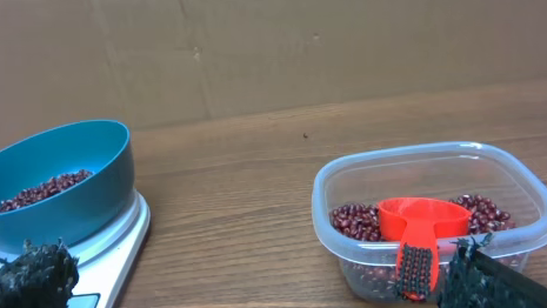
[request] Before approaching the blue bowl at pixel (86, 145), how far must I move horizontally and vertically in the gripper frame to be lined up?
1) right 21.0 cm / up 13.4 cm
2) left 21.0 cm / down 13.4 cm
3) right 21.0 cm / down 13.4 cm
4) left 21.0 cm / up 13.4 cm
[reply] 2) left 21.0 cm / down 13.4 cm
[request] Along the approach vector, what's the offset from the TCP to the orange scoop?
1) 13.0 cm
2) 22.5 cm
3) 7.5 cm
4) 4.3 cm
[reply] 1) 13.0 cm
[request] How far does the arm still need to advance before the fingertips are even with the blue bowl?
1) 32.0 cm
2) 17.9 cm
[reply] 1) 32.0 cm
